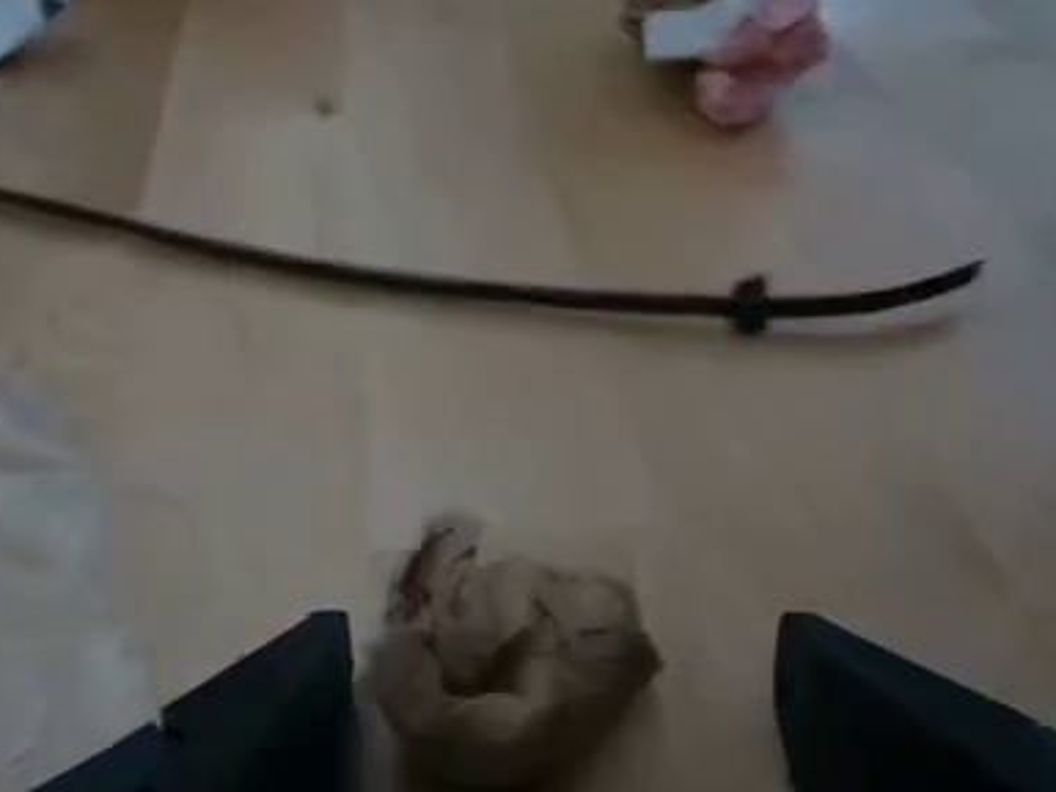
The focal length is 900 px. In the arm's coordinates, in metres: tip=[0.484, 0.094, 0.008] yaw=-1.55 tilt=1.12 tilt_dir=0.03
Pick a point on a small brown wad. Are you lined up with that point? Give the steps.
Small brown wad: at (507, 666)
Spot straight below the gripper: (558, 651)
Gap right in the picture ≈ -0.006 m
Gap up in the picture ≈ -0.011 m
Picture right, in the arm's axes = (cos(yaw), sin(yaw)) = (cos(-1.55), sin(-1.55)) = (0.021, -1.000)
Picture up, in the arm's axes = (-sin(yaw), cos(yaw)) = (1.000, 0.021)
Move = gap right · picture right + gap up · picture up = -0.006 · (0.021, -1.000) + (-0.011) · (1.000, 0.021) = (-0.011, 0.006) m
Target = tip + move = (0.484, 0.094) + (-0.011, 0.006) = (0.473, 0.100) m
Length of the move = √((-0.011)² + 0.006²) = 0.013 m
Lined up (within 0.02 m)? 0.013 < 0.02, so yes
